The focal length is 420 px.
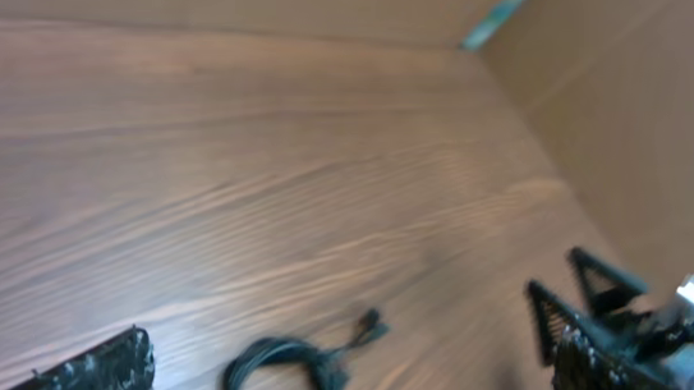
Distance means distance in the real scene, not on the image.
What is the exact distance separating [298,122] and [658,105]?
70.4cm

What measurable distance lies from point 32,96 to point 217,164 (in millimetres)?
195

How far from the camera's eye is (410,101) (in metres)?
0.793

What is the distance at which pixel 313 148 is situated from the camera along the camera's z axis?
0.603 meters

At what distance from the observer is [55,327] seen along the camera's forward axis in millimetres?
347

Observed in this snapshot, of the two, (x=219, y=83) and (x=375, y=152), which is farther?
(x=375, y=152)

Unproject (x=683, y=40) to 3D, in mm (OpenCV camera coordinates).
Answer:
(619, -285, 746)

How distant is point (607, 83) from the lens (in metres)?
0.850

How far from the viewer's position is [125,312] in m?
0.379

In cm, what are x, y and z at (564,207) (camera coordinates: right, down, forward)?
(47.2, 2.8, 88.4)

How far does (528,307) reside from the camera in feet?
2.160

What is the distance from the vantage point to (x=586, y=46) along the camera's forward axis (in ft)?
2.858

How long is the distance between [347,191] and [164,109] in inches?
10.07

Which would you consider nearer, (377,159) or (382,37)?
(377,159)

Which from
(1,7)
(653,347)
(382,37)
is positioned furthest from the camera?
(382,37)

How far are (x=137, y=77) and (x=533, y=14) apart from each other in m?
0.850

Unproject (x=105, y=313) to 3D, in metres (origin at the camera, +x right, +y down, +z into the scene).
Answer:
(-0.215, 0.106, 0.370)

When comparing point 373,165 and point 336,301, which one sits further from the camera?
point 373,165

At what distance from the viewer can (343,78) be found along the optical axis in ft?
2.381

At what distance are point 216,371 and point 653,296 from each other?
90.5cm

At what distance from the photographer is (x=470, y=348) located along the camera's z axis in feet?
1.827

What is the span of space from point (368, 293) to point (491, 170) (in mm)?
427

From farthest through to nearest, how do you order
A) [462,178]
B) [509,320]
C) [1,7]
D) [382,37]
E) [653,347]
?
[382,37]
[462,178]
[509,320]
[1,7]
[653,347]
